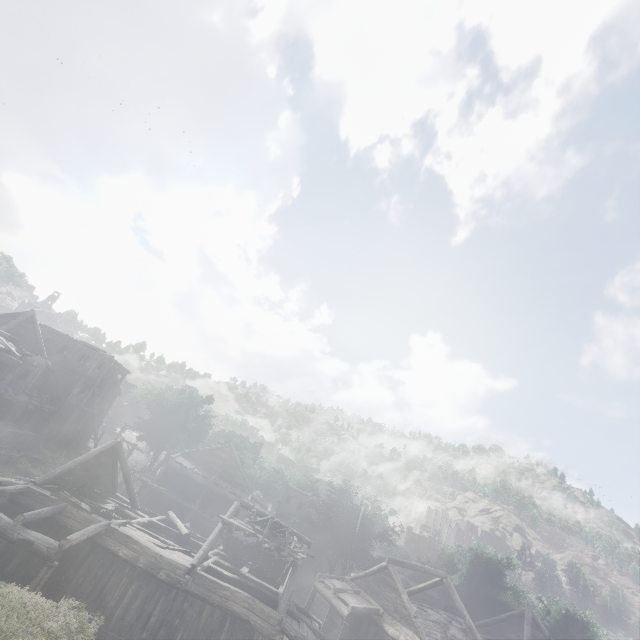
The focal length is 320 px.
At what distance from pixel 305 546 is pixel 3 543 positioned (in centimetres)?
1397

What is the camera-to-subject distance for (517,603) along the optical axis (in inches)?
1271

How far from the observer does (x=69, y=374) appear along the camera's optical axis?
32875mm

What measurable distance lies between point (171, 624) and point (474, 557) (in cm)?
3477

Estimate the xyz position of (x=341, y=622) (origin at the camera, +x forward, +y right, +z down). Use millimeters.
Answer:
(22109, 1485, 20900)

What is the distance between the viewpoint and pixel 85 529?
14.0 m

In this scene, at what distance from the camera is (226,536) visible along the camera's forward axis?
20891mm

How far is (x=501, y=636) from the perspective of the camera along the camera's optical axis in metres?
26.0

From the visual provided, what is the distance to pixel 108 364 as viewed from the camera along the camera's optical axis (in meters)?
35.9

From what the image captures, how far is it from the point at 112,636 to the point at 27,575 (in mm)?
4670

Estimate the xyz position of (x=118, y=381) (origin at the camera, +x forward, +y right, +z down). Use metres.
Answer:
(39.56, -24.91, 7.60)

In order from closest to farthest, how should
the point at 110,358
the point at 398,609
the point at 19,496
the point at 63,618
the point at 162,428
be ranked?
the point at 63,618 → the point at 19,496 → the point at 398,609 → the point at 110,358 → the point at 162,428

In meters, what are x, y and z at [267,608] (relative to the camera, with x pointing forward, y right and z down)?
(14.09, -2.31, 12.71)

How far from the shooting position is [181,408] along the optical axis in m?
44.9

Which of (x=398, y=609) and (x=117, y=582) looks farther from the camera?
(x=398, y=609)

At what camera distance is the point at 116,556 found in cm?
1455

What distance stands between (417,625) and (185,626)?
12.8m

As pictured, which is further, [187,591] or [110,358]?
[110,358]

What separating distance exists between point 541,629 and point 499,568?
11767 mm

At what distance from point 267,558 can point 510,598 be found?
94.5 ft

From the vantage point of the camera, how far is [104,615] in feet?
44.2

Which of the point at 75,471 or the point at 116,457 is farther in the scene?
the point at 116,457

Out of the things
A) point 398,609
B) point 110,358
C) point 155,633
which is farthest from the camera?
point 110,358
